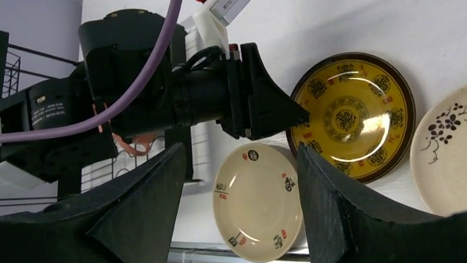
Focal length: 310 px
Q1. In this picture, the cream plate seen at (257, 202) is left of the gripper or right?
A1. right

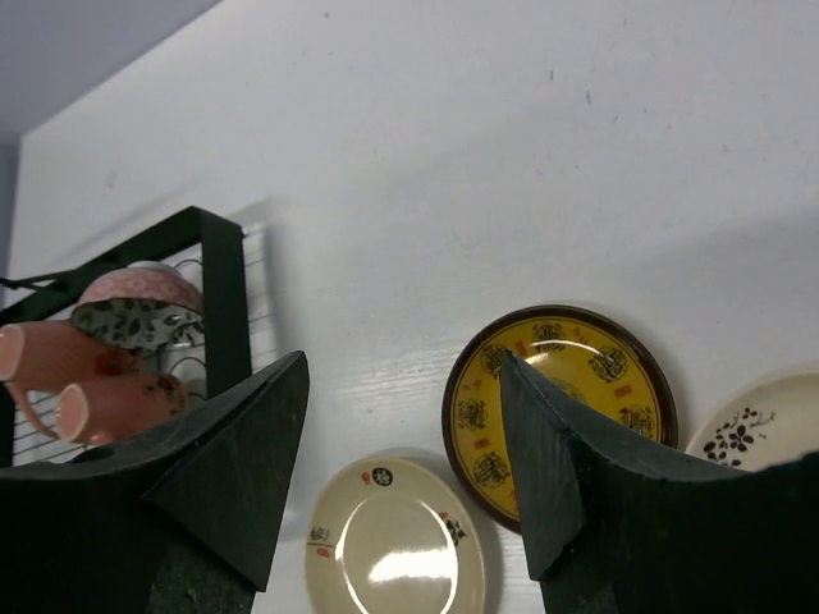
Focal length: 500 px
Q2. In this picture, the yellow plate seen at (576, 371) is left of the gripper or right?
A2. right

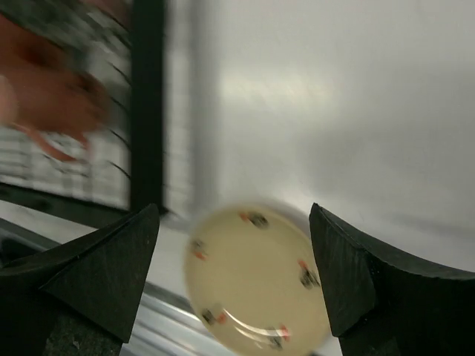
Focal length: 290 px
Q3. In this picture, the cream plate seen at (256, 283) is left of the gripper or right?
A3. right

